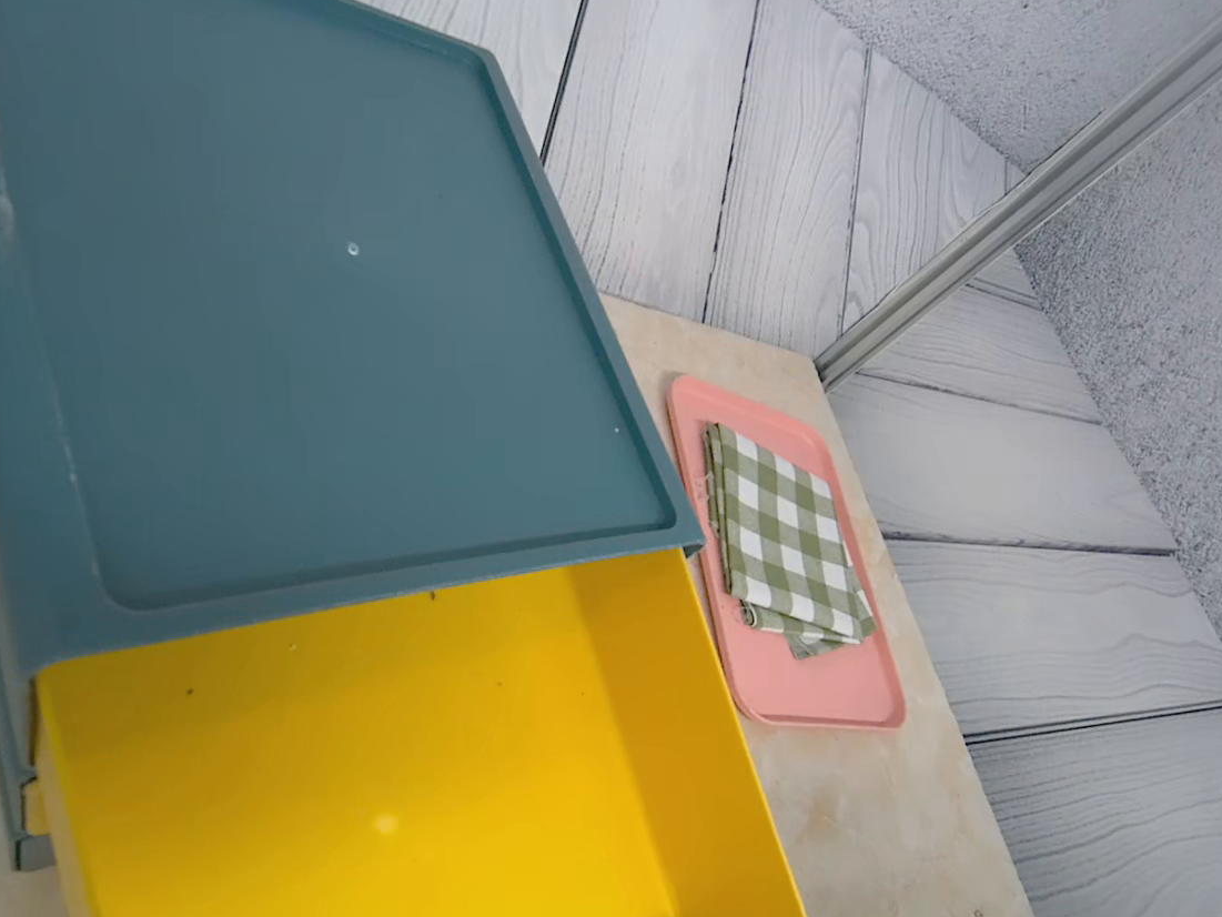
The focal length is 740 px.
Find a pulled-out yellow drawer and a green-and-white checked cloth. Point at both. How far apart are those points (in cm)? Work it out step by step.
Pulled-out yellow drawer: pixel (425, 806), depth ≈ 23.3 cm
Green-and-white checked cloth: pixel (774, 505), depth ≈ 66.1 cm
Offset across the image ≈ 26.1 cm
Depth offset = 66.1 - 23.3 = 42.8 cm
Straight-line distance = √(offset across the image² + depth offset²) = √(26.1² + 42.8²) = 50.1 cm
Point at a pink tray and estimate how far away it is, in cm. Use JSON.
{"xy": [825, 691], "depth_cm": 62.1}
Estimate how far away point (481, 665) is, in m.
0.256
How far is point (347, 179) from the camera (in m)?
0.226
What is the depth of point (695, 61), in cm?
55.3
